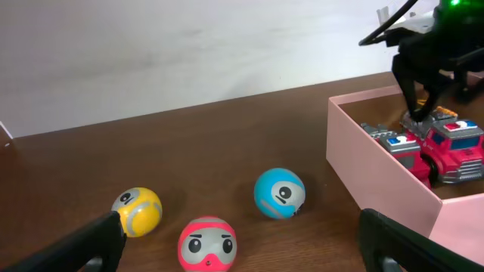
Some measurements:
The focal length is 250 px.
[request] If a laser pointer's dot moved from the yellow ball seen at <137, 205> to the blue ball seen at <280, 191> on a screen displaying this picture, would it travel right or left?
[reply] Right.
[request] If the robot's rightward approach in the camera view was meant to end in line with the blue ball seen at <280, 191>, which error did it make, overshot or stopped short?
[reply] Stopped short.
